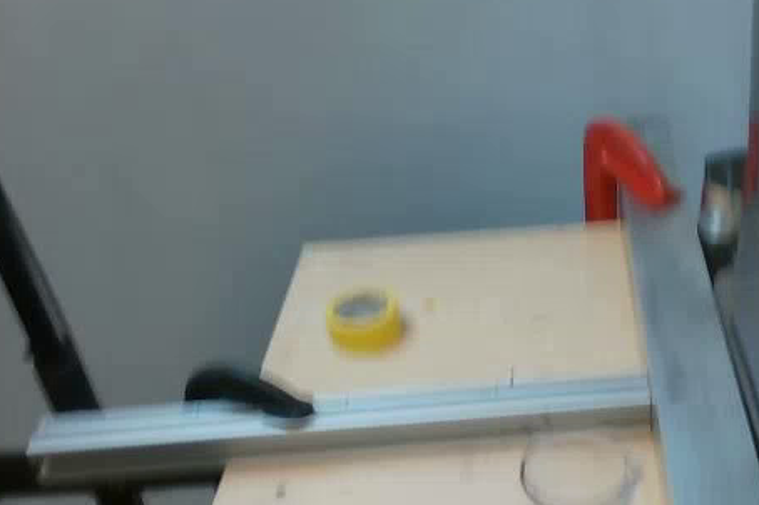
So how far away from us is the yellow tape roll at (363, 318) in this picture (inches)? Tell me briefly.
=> Somewhere near 29.9in.
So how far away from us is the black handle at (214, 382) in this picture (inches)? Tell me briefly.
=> Somewhere near 26.5in.
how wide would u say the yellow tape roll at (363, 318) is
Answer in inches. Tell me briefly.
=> 2.2in wide.
